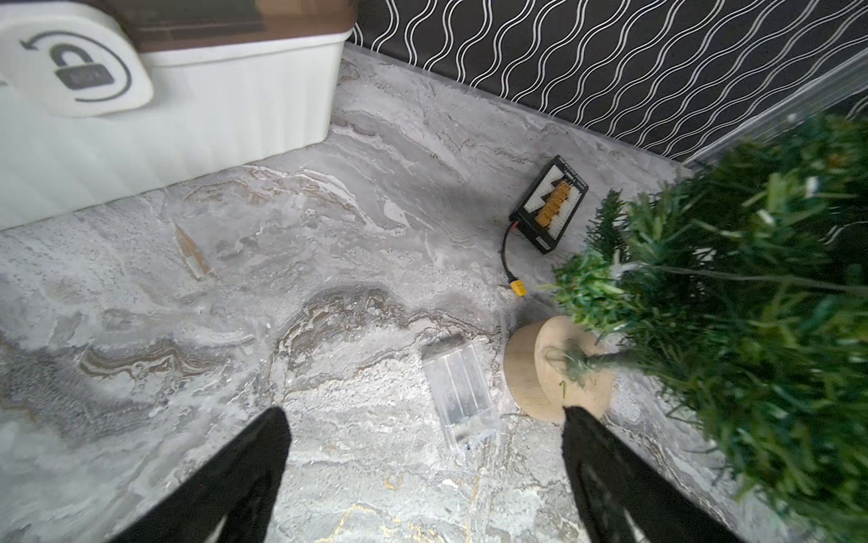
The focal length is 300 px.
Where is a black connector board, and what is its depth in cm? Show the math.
Location: (544, 211)
Edges: (529, 188), (570, 219)
Span in pixels = sqrt((570 - 529)^2 + (219 - 188)^2) = 51 px
True span ≈ 7.2 cm
Distance = focal length * true span / span in pixels = 300 * 7.2 / 51 = 42.4 cm
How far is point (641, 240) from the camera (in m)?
0.192
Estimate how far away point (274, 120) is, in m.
0.258
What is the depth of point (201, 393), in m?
0.224
